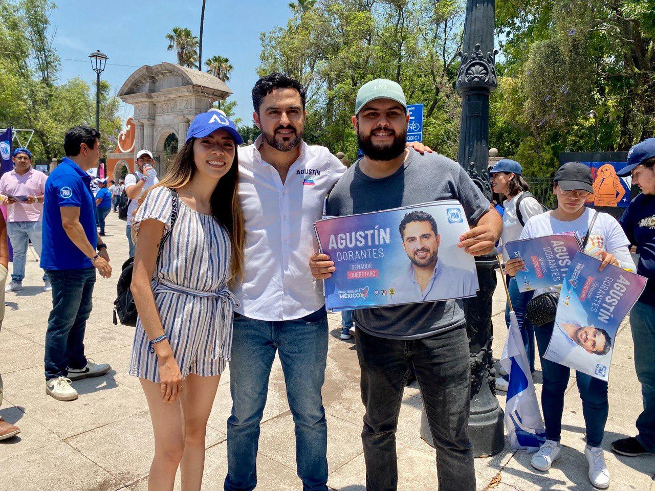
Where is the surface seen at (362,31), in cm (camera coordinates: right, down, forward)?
(180, -1095, 2362)

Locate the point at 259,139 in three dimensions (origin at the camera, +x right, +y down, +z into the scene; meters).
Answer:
(-0.37, -0.58, 2.50)

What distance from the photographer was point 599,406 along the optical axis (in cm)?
297

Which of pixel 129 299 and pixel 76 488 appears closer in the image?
pixel 129 299

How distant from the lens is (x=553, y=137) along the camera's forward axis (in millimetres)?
19688

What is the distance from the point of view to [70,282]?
3.98 metres

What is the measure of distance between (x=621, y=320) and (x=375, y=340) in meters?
1.57

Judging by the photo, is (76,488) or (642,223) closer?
(76,488)

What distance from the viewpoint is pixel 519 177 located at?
4.79 meters

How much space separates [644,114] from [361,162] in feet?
54.4

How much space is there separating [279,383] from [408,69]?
21588mm

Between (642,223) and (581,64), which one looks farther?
(581,64)

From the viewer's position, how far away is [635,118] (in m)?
15.3

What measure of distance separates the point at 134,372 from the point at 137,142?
26.5m

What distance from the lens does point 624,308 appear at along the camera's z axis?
268 cm

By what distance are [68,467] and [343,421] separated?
6.23 ft

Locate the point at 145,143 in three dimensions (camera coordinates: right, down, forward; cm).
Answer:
(-1001, -562, 2536)

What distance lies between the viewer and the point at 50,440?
3.22 metres

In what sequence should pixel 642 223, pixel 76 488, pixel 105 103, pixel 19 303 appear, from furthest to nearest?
pixel 105 103 → pixel 19 303 → pixel 642 223 → pixel 76 488

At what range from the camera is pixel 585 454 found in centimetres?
311

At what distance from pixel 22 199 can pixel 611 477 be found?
8282 mm

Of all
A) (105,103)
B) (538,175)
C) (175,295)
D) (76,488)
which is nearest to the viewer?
(175,295)

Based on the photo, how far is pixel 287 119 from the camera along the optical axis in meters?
2.34
